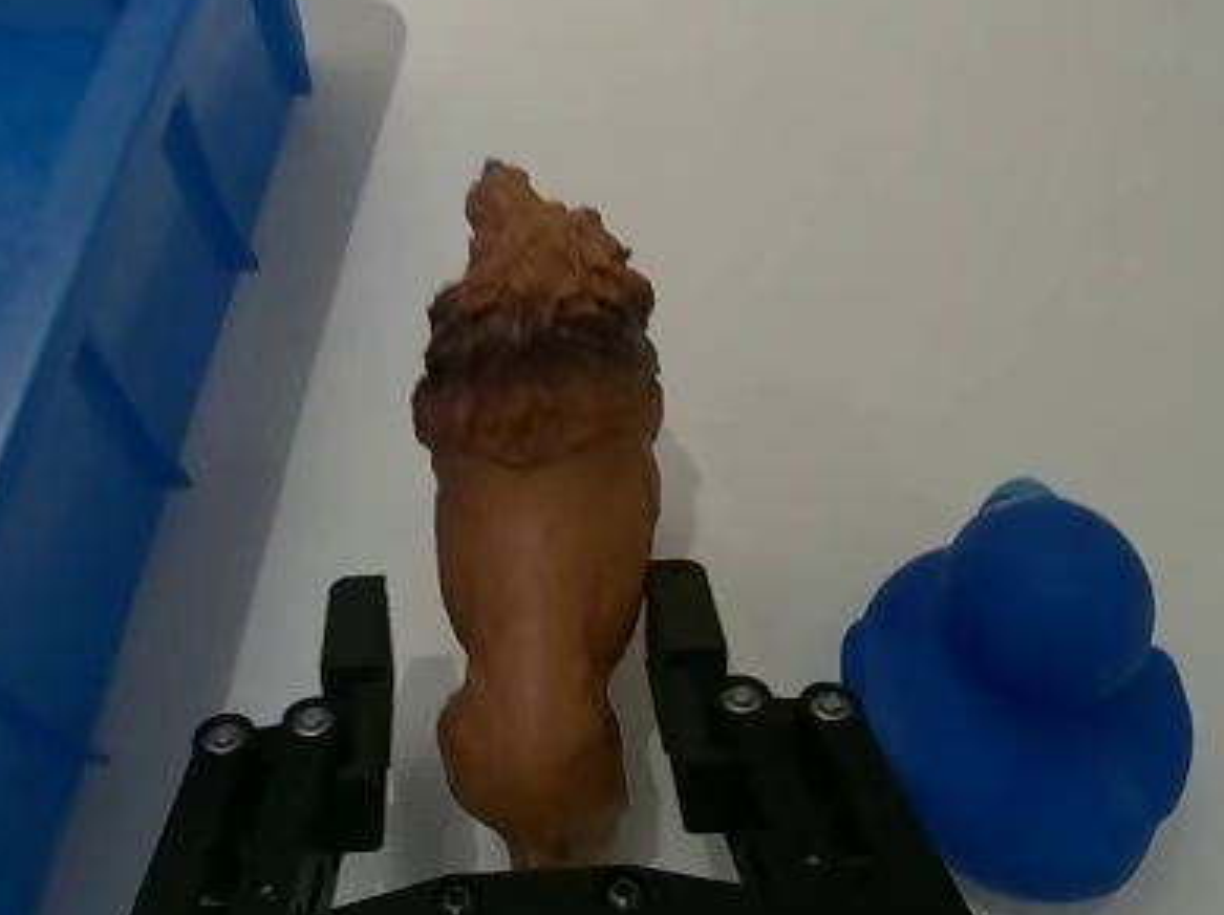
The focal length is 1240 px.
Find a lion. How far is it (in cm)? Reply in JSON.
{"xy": [542, 495], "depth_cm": 16.4}
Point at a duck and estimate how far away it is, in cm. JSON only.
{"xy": [1024, 683], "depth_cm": 16.0}
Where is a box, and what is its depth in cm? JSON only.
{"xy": [158, 221], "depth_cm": 19.6}
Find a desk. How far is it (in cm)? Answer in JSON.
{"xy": [1055, 20], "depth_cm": 27.0}
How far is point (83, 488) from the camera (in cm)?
17.9
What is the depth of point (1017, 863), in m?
0.163
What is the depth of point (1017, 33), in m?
0.268
